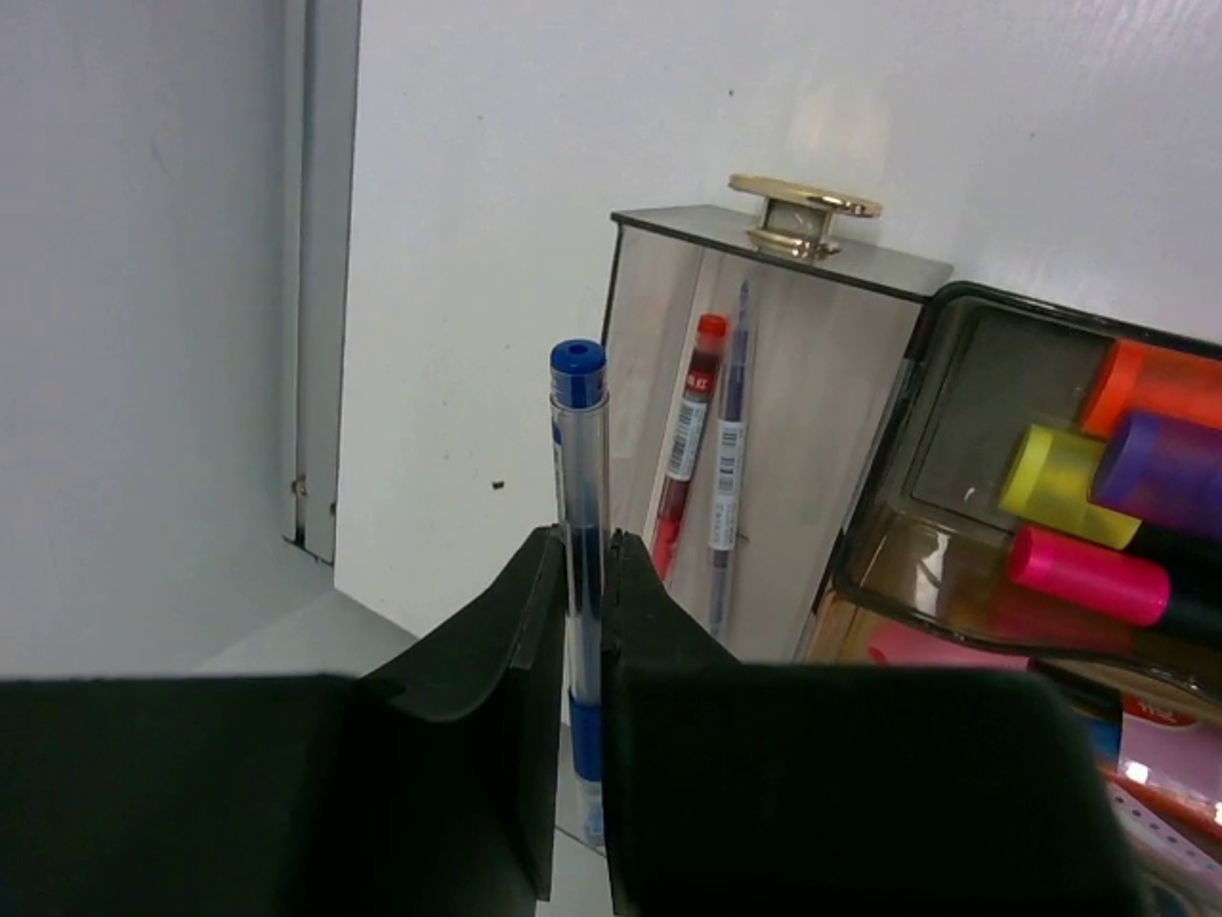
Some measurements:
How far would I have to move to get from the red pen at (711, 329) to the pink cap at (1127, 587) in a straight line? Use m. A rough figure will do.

0.14 meters

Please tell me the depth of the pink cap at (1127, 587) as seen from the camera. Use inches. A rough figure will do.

7 inches

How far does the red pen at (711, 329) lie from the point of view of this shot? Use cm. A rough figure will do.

24 centimeters

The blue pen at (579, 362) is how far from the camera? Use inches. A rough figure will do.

5 inches

